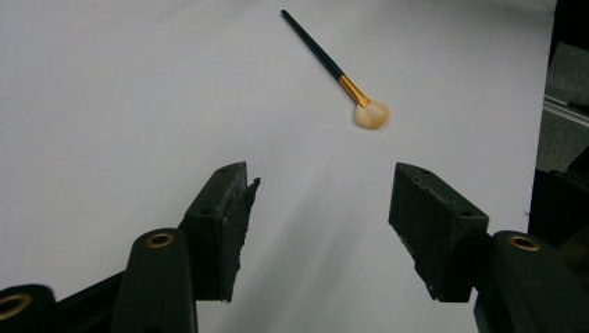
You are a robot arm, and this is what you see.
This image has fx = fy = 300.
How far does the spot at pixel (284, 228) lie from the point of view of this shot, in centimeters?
18.4 cm.
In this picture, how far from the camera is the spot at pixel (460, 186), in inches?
8.1 in.
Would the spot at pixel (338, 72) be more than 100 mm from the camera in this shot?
Yep.
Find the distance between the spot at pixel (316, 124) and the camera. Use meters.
0.229 m.
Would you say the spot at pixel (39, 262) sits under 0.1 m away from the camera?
Nope.
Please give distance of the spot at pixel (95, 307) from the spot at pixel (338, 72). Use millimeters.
232 mm.
